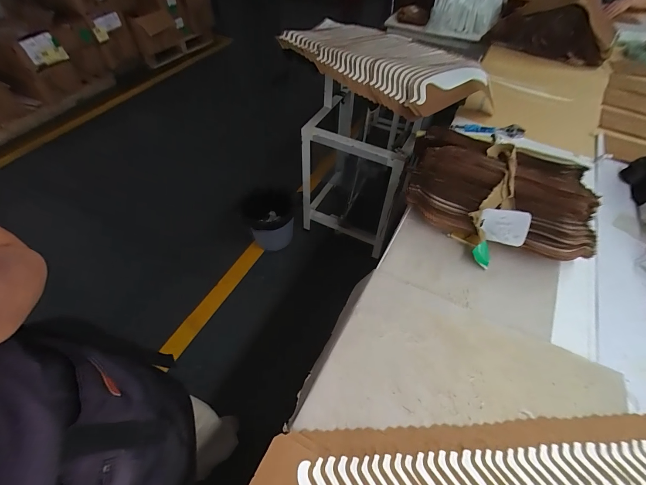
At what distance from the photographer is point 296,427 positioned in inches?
19.28

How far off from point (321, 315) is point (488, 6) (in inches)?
87.28

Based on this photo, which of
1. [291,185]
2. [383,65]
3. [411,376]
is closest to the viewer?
[411,376]

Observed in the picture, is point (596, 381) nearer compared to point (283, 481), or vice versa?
point (283, 481)

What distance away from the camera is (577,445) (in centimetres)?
49.8

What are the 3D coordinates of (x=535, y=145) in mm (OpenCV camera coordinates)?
(705, -322, 998)

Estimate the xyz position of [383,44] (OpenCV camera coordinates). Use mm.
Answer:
(229, -752, 1142)

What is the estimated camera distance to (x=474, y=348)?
587mm

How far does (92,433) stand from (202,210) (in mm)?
1579

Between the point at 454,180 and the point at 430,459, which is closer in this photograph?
the point at 430,459

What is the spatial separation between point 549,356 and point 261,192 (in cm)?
143.8

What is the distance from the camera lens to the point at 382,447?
481mm

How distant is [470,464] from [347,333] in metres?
0.279

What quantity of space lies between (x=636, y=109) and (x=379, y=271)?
1.382 metres

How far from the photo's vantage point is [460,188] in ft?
2.400

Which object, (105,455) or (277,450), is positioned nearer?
(105,455)

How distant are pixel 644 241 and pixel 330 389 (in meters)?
0.893

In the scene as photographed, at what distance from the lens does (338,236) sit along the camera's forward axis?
5.355 feet

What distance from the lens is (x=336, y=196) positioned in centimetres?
166.9

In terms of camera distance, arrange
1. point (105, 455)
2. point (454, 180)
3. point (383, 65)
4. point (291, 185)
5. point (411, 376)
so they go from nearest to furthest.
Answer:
point (105, 455) → point (411, 376) → point (454, 180) → point (383, 65) → point (291, 185)

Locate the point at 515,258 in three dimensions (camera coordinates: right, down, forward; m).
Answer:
(0.450, 0.038, 0.702)

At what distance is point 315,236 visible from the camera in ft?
5.541

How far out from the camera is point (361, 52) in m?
1.144
